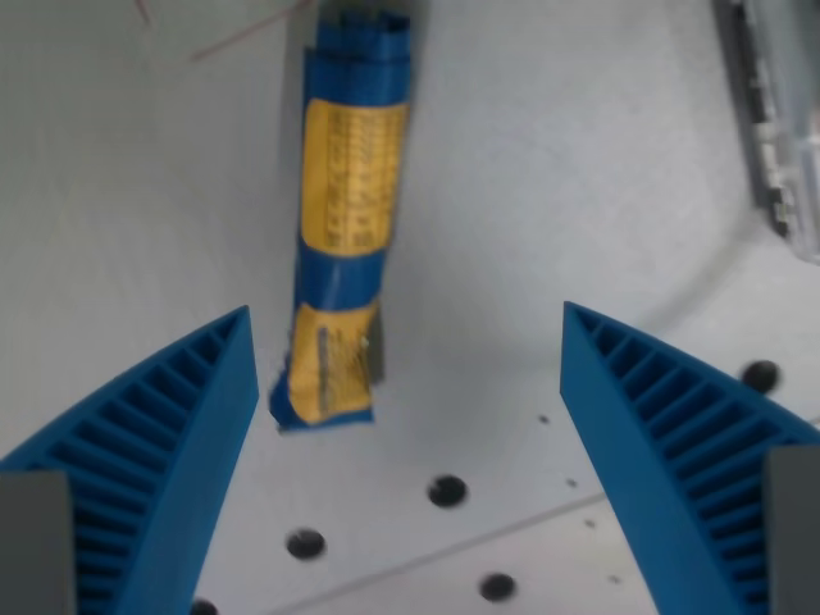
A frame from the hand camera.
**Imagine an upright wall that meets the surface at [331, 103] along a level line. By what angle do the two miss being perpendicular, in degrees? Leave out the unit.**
34

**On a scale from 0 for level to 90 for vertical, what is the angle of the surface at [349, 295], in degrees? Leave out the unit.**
16

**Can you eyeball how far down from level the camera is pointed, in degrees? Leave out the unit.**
65

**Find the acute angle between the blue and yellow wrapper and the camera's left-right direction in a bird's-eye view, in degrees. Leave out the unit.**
84

